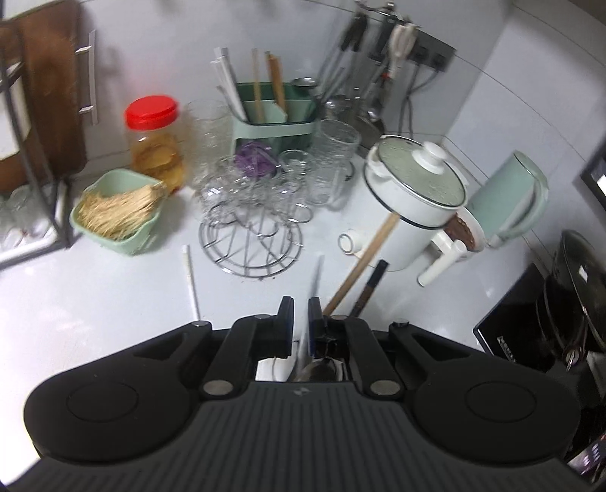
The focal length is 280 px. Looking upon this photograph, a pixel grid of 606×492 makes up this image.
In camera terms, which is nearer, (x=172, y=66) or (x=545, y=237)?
(x=172, y=66)

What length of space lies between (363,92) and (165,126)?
0.38 metres

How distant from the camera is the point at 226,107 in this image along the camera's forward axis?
0.42 metres

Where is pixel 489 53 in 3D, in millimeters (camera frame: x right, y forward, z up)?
(618, 628, 610)

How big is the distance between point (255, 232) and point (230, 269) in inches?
3.30

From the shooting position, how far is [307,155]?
0.42m

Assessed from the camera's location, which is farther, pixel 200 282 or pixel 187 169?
pixel 187 169

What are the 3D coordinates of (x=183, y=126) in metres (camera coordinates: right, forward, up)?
(-0.193, 0.413, 0.184)

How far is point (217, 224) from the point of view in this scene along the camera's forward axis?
455 millimetres

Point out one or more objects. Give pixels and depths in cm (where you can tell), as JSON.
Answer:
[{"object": "thin white chopstick", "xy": [316, 273], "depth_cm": 45.0}, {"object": "red-lidded jar", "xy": [155, 140], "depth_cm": 37.9}, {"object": "white electric pot", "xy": [412, 197], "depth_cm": 35.7}, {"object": "green utensil holder", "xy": [273, 110], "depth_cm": 45.8}, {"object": "mint kettle", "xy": [507, 197], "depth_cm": 53.5}, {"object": "white jar", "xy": [273, 369]}]

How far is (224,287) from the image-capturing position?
39.4 centimetres

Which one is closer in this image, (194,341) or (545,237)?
(194,341)

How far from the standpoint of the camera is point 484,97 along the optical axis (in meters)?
0.72

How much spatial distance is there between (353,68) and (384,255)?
1.210ft

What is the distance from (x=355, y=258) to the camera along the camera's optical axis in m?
0.49

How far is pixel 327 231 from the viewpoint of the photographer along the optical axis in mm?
512

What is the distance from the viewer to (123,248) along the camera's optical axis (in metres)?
0.34

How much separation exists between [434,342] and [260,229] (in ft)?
1.35
